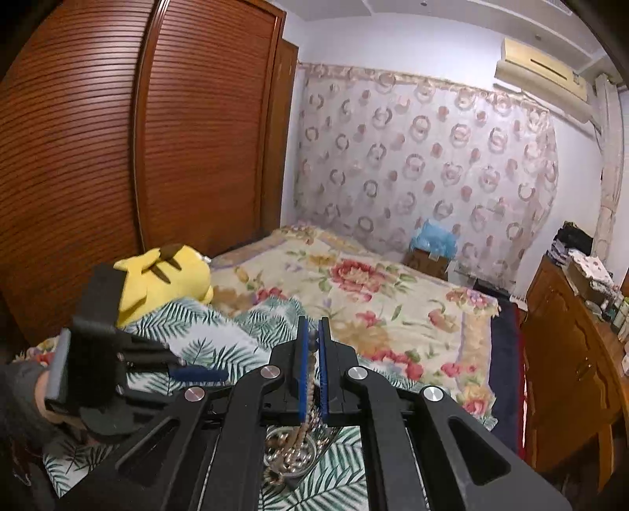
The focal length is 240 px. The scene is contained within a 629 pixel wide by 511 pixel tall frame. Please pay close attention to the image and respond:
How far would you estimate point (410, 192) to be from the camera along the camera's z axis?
1.799 metres

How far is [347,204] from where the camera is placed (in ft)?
6.939

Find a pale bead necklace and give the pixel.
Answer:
[310,385]

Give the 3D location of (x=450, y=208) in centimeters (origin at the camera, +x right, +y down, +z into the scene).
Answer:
(109.9, -45.9, 167.8)

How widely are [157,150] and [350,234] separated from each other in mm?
1770

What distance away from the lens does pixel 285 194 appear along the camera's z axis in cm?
239.7

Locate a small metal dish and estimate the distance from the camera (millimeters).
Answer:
(296,460), 225 millimeters

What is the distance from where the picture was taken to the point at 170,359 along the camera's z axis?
189mm

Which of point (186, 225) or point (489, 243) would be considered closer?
point (186, 225)

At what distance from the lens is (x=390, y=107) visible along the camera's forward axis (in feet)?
5.169

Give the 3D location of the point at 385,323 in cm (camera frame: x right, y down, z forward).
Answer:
(28.2, 22.6, 90.1)

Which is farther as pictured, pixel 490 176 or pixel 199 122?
pixel 490 176

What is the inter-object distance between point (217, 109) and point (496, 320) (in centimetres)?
166.1

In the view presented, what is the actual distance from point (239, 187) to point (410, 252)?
137.8 cm

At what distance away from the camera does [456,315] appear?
0.975 meters

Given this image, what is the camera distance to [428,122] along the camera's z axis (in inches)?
58.53

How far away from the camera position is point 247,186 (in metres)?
1.242

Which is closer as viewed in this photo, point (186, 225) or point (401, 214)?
point (186, 225)

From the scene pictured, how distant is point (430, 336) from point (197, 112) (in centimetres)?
132.1
